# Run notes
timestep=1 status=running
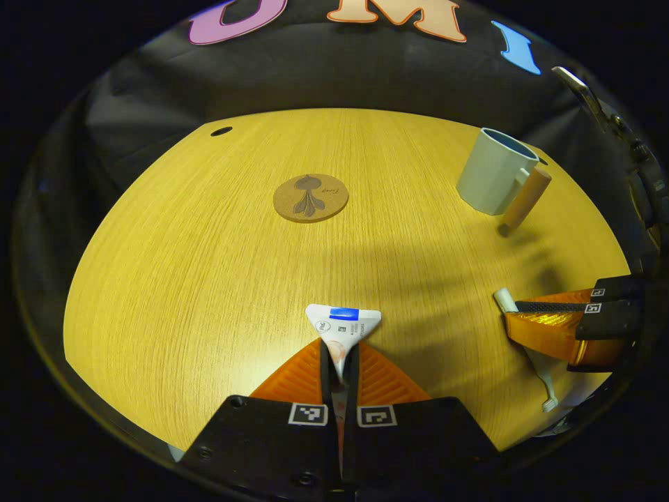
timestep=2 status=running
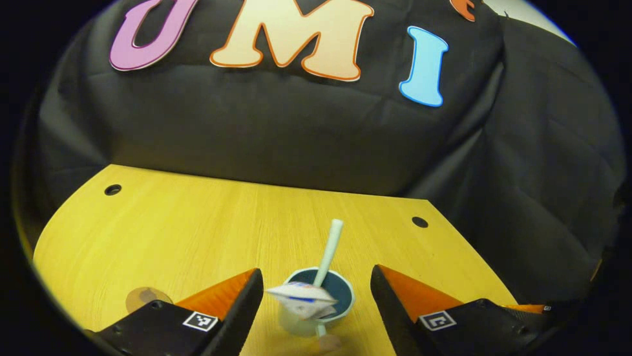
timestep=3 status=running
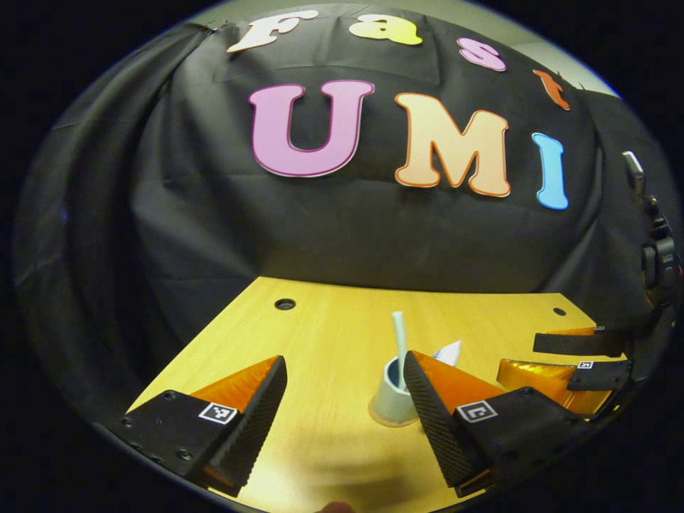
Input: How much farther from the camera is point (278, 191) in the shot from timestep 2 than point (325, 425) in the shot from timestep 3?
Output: 12.3 inches
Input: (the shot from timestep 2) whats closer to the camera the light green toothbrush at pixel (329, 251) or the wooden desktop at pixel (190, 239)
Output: The light green toothbrush
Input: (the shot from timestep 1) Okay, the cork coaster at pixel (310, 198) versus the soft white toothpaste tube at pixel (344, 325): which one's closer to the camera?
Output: The soft white toothpaste tube
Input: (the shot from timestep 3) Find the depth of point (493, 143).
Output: ~17.0 inches
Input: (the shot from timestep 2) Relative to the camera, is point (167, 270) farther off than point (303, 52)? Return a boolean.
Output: False
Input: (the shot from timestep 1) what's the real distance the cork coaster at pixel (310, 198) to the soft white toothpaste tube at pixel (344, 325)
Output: ~6.2 inches
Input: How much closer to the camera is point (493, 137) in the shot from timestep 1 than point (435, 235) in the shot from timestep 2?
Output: 12.4 inches
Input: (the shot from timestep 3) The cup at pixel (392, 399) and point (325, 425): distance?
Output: ~4.3 inches
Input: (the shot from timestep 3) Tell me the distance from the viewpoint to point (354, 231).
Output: ~23.0 inches
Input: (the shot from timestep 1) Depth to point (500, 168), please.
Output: ~6.5 inches
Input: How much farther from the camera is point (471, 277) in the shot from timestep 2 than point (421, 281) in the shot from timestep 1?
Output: 7.4 inches
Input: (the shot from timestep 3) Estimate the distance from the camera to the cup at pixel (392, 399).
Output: ~8.0 inches
